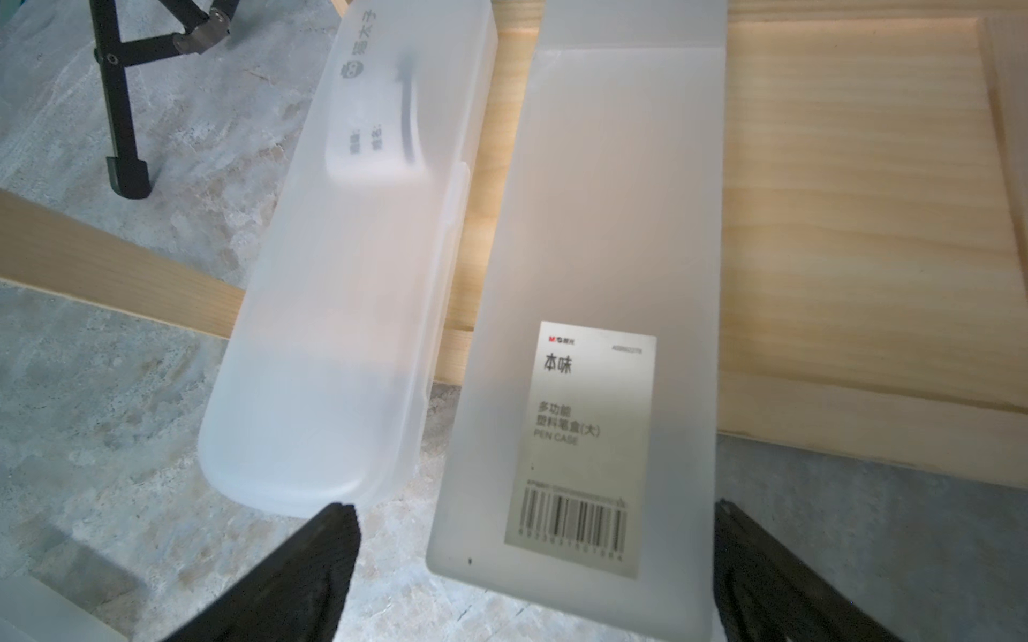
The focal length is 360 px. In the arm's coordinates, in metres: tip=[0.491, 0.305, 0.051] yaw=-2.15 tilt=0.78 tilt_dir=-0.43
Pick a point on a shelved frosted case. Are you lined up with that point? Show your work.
Shelved frosted case: pixel (576, 509)
Where the gripper would land, going straight down: (523, 523)
Gap right in the image ≈ 0.014 m
Gap up in the image ≈ 0.004 m
Image right, in the arm's axes = (cos(yaw), sin(yaw)) = (cos(-2.15), sin(-2.15)) = (-0.547, -0.837)
Image up, in the arm's axes = (-sin(yaw), cos(yaw)) = (0.837, -0.547)
Move = gap right × image right + gap up × image up = 0.014 × (-0.547, -0.837) + 0.004 × (0.837, -0.547) = (-0.004, -0.014) m
Target = tip + move = (0.491, 0.305) + (-0.004, -0.014) = (0.487, 0.291) m
Distance to move = √((-0.004)² + (-0.014)²) = 0.015 m
Lined up (within 0.02 m)? 0.015 < 0.02, so yes
